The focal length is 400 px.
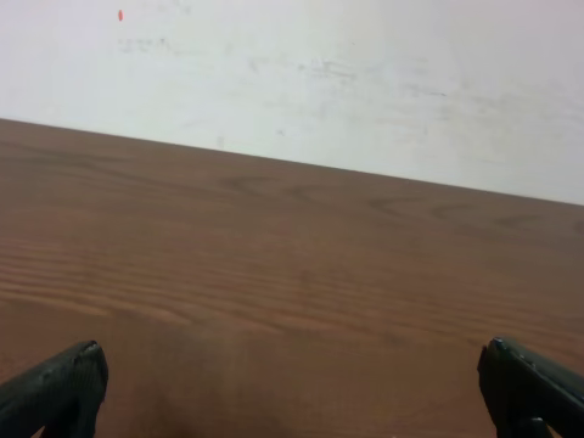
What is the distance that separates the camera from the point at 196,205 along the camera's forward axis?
1.517ft

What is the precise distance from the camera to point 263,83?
550 millimetres

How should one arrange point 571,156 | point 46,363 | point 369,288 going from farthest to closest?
point 571,156, point 369,288, point 46,363

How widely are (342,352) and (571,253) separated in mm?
399

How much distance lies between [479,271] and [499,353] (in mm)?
401

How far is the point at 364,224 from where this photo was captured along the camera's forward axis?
0.492 meters

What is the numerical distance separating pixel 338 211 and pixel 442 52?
264 millimetres

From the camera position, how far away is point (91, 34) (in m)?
0.509

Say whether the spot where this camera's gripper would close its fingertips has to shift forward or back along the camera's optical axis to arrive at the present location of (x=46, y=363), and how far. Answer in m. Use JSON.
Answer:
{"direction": "back", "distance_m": 0.019}

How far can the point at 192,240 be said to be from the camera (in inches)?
15.95

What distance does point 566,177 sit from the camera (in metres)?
0.650

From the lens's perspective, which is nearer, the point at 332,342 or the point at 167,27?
the point at 332,342

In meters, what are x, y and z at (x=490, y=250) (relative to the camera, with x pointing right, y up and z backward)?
(0.251, -0.039, -0.495)

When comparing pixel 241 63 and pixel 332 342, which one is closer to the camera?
pixel 332 342

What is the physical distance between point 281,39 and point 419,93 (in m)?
0.209

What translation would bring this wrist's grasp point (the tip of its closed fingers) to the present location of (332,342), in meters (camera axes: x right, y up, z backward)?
(0.034, -0.067, -0.228)

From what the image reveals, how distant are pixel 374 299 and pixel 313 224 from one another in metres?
0.130

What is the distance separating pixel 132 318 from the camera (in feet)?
1.013

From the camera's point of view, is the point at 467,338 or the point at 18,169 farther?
the point at 18,169

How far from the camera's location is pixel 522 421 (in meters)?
0.081

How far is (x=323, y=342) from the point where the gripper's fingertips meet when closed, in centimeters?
23.7

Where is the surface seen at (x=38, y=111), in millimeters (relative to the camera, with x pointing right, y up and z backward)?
(-359, 152, -557)

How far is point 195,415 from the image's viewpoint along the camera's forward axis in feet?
0.824

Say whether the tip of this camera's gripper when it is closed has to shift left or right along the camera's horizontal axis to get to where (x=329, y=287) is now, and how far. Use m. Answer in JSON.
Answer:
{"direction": "right", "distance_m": 0.036}

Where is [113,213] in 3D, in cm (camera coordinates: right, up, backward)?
(-18.9, 0.6, -42.0)

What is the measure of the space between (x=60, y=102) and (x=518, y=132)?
26.71 inches

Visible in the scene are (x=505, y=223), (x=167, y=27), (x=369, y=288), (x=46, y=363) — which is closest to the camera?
(x=46, y=363)
